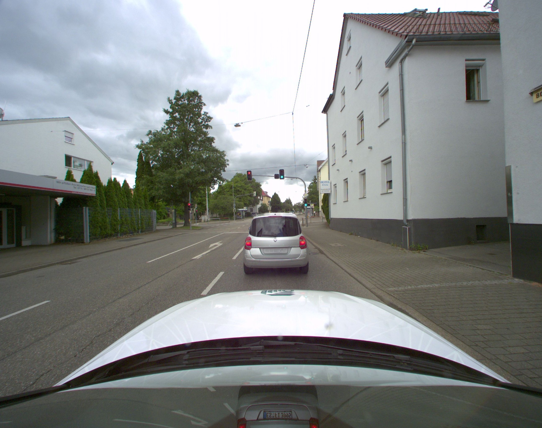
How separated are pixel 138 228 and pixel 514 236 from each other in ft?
67.2

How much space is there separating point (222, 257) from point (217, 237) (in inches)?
276

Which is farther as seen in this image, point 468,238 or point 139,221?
point 139,221

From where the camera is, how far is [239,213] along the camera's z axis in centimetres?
5359

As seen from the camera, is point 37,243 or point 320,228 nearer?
point 37,243

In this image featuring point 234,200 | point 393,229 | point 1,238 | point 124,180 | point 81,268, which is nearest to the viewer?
point 81,268

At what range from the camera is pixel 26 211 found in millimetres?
11933

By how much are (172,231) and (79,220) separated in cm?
934

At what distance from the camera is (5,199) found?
12.0 metres

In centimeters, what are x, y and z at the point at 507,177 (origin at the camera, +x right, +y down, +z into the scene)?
(454, -68, 396)

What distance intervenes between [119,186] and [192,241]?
7.81 metres

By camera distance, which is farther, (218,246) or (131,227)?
(131,227)

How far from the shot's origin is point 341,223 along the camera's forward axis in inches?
545

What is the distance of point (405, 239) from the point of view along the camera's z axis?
7207mm

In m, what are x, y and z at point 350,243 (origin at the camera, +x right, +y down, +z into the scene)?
(3.38, 1.34, 9.06)

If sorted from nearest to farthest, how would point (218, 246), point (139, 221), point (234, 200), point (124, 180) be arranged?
point (218, 246), point (124, 180), point (139, 221), point (234, 200)

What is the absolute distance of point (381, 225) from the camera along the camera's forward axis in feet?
29.2

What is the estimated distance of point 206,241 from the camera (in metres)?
12.1

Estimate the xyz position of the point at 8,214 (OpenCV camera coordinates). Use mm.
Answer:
(-14368, 78, 10946)

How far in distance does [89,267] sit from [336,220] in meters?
13.8

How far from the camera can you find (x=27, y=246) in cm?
1147

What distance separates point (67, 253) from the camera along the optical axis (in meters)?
9.09

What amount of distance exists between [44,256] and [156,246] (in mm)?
4066
